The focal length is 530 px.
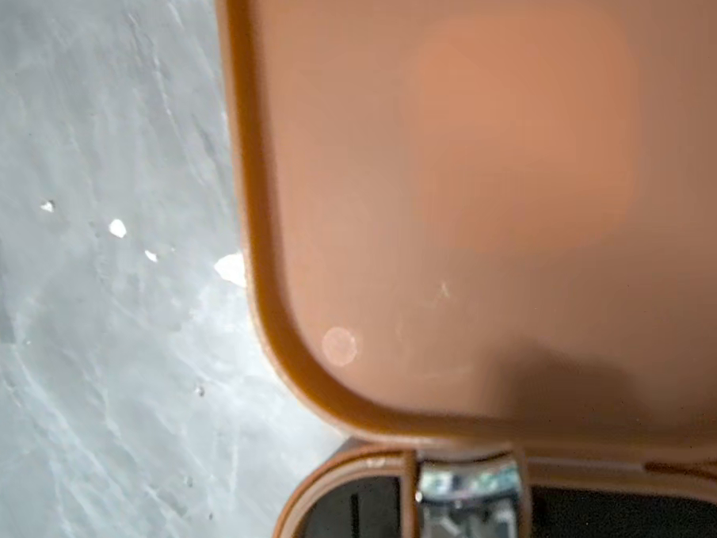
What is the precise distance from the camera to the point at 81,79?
144mm

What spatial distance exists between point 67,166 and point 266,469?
88 millimetres

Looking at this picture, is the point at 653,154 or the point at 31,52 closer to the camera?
the point at 653,154

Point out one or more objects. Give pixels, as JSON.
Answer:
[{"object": "slim metal nail clipper", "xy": [467, 517]}]

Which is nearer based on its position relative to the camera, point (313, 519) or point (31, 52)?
point (313, 519)

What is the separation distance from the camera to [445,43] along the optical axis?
0.322ft

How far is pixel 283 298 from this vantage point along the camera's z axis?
114mm

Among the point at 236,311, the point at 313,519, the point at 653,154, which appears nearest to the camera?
the point at 653,154

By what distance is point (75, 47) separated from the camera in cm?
14.4

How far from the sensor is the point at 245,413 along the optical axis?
0.450 feet

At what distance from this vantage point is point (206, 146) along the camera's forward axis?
133mm

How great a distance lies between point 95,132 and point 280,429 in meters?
0.08

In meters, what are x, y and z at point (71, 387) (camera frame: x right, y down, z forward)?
(-0.074, 0.029, 0.156)

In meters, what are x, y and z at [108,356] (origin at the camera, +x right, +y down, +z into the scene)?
(-0.063, 0.021, 0.150)

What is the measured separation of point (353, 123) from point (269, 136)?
0.065 feet

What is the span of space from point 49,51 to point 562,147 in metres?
0.13

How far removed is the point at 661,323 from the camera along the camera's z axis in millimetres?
90

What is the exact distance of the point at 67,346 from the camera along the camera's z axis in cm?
15.5
